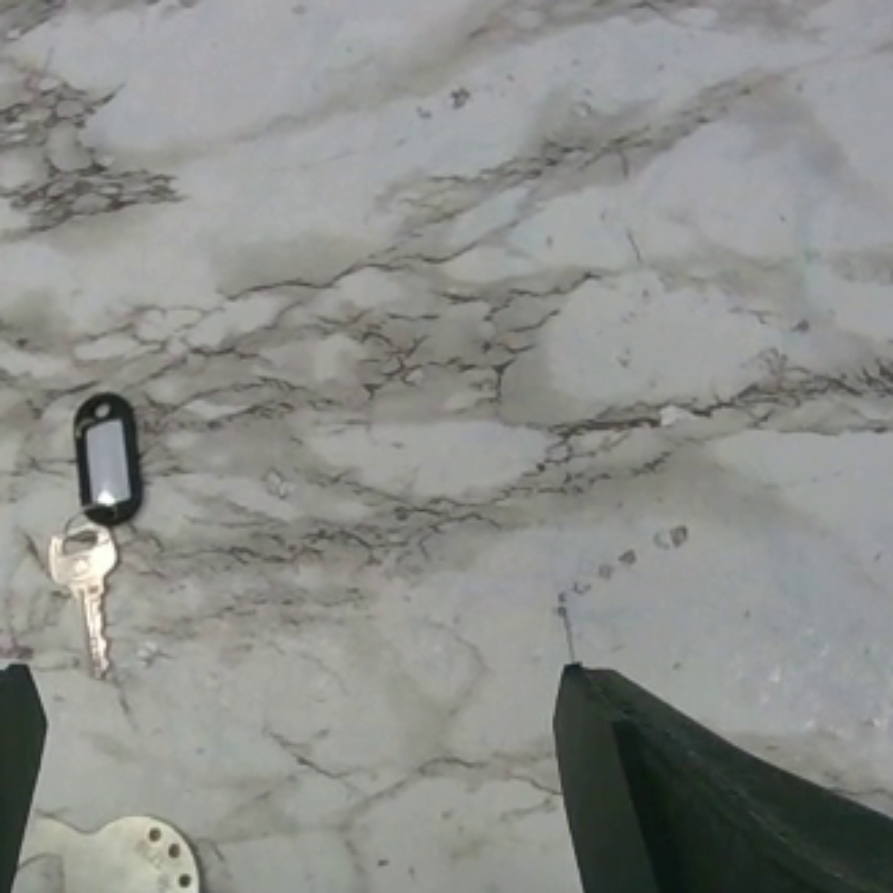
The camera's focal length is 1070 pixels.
(1) Estimate the straight-line distance from the gripper tips to the black-rimmed tag at <102, 456>.
A: 23.4 cm
B: 10.7 cm
C: 112.8 cm
D: 51.4 cm
Solution: A
(2) Fingertips: closer than 9 cm to the small key at <85, 564>?
A: Yes
B: No
Solution: B
